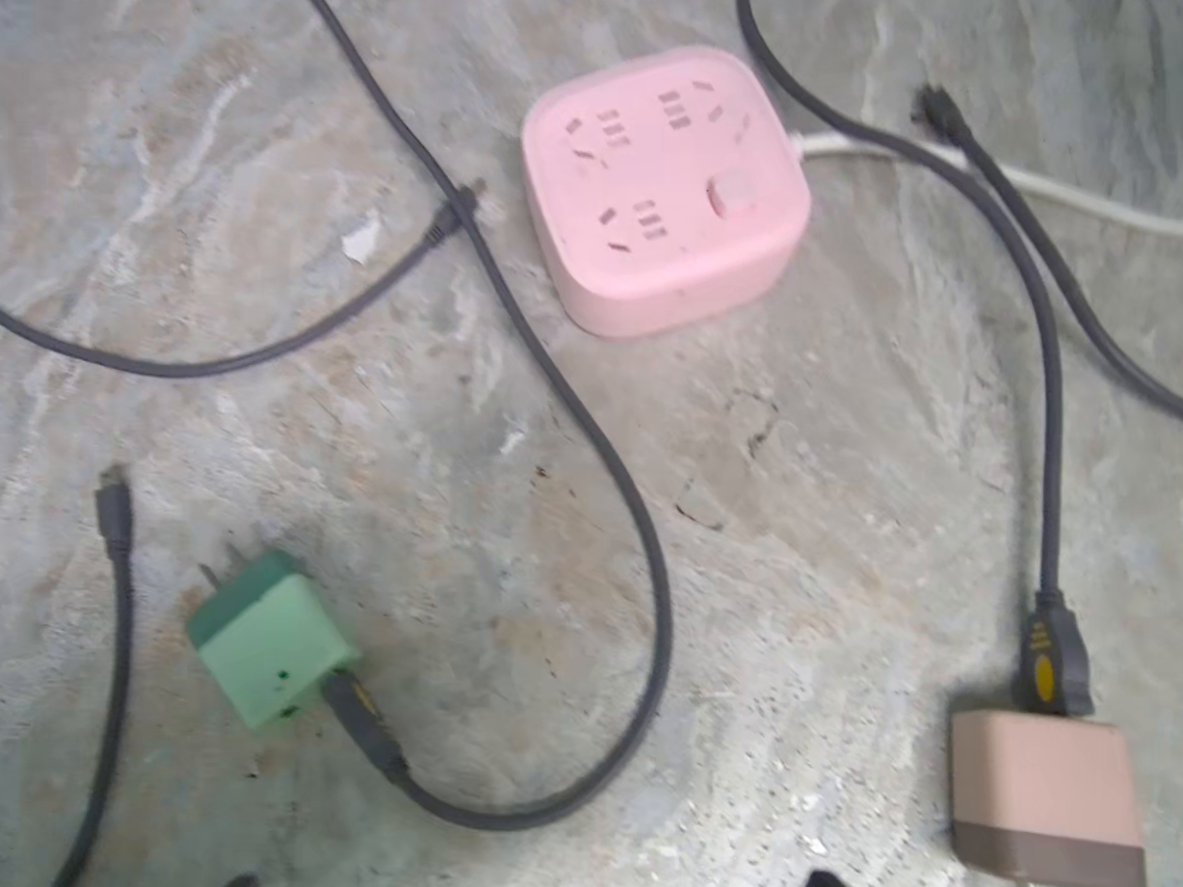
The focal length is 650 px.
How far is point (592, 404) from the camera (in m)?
0.256
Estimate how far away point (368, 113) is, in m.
0.300
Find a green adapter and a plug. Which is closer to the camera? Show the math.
Green adapter: pixel (268, 642), depth ≈ 21.3 cm
Plug: pixel (1045, 802), depth ≈ 18.8 cm
Depths: 18.8 < 21.3
Answer: plug
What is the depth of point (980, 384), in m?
0.247
